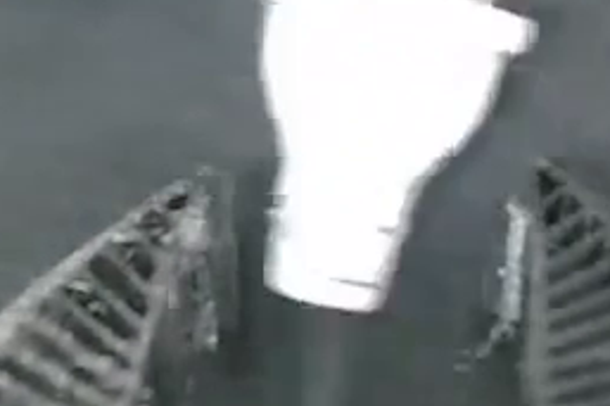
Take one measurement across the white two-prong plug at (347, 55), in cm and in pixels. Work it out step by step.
Actual size: about 3.0 cm
Edges: (262, 7), (475, 128)
Apparent size = sqrt((475 - 262)^2 + (128 - 7)^2) = 245 px
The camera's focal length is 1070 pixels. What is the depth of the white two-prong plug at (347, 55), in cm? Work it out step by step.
Distance from the camera = focal length * actual size / apparent size = 1070 * 3.0 / 245 = 13.1 cm
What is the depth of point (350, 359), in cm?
13.3
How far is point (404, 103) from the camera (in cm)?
12.8
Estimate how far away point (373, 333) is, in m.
0.133
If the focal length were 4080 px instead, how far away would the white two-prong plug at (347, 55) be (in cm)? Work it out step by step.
Distance from the camera = focal length * actual size / apparent size = 4080 * 3.0 / 245 = 50.0 cm
